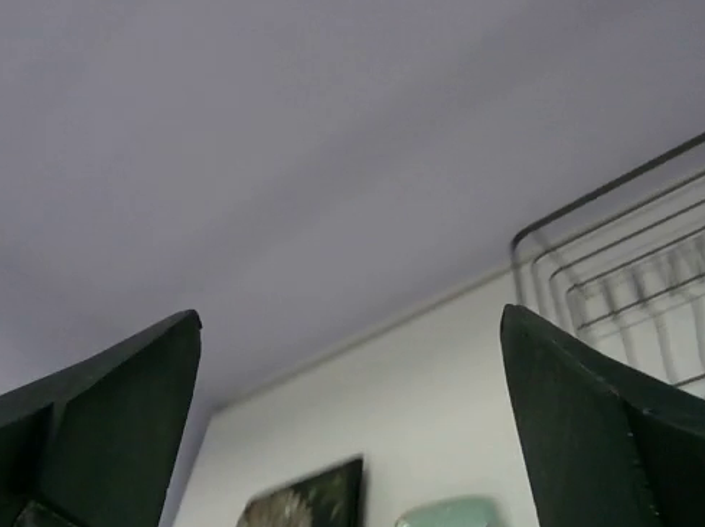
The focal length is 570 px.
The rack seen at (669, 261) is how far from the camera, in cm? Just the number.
60.1
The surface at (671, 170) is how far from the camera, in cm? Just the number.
67.7
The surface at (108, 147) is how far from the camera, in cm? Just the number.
76.2
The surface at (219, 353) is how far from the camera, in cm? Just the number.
99.6
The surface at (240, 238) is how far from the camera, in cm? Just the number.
83.1
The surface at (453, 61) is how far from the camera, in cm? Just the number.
63.3
